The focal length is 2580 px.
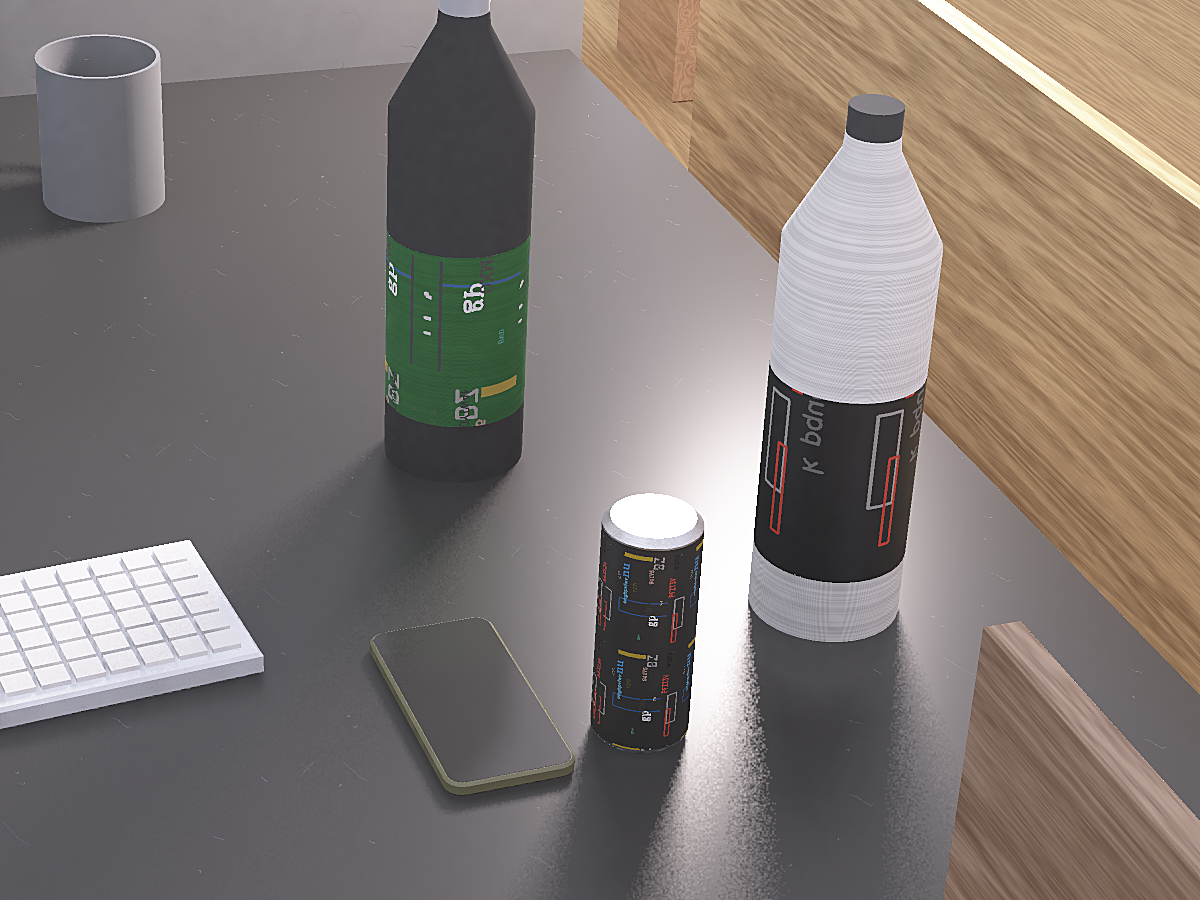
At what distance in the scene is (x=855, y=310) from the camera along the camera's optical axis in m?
1.372

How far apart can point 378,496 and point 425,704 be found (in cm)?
23.6

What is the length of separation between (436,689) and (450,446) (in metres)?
0.239

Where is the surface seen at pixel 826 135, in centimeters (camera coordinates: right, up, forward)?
(18.7, 25.9, 212.2)

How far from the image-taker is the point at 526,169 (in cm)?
153.6

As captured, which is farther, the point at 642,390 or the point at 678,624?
the point at 642,390

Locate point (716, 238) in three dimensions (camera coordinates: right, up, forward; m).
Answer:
(0.088, 0.160, 1.952)

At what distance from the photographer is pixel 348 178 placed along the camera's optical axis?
201.6 centimetres

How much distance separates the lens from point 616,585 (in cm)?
132.3

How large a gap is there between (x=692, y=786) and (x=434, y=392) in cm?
34.8

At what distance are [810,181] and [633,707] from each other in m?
0.902

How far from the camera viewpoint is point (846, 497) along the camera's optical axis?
142.8 cm

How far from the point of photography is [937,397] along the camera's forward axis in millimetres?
1995

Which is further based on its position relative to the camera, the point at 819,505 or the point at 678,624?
the point at 819,505

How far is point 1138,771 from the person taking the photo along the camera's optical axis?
77.5 cm

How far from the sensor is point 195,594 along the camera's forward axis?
1455 mm

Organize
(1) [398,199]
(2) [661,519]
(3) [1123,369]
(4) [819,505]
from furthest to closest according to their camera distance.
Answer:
(3) [1123,369], (1) [398,199], (4) [819,505], (2) [661,519]
